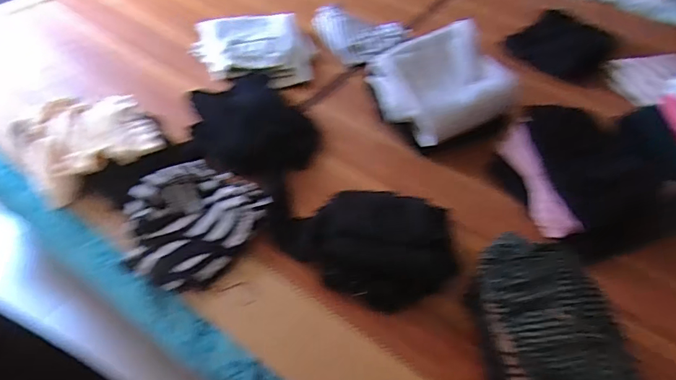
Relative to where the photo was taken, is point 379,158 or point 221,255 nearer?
point 221,255

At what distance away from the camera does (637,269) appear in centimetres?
85.9

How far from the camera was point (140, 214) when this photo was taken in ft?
2.261

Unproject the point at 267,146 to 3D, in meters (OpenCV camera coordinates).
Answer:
(-0.139, -0.085, 0.874)

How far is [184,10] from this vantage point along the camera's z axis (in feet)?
4.460

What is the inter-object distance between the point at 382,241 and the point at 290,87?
484mm

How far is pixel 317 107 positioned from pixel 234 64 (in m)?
0.213

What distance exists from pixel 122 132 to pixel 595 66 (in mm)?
1139

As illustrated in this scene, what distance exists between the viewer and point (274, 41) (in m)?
1.096

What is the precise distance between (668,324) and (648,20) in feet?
3.074

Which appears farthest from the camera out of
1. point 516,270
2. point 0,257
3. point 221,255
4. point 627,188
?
point 0,257

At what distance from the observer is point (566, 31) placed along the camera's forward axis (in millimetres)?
1297

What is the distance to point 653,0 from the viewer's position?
1314 mm

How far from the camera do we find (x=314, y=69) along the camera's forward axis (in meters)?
1.087

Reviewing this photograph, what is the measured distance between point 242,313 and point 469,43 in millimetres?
673

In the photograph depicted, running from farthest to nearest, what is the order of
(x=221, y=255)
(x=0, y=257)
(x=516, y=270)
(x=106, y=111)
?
(x=0, y=257) > (x=106, y=111) > (x=221, y=255) > (x=516, y=270)

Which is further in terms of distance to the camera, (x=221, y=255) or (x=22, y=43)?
(x=22, y=43)

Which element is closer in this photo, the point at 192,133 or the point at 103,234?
the point at 103,234

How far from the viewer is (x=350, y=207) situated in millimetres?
738

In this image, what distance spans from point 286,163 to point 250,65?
11.78 inches

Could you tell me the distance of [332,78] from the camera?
42.68 inches

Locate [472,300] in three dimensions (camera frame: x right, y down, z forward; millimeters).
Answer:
(207, 170, 680)

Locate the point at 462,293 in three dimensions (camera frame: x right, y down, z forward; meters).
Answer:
(0.195, 0.161, 0.693)
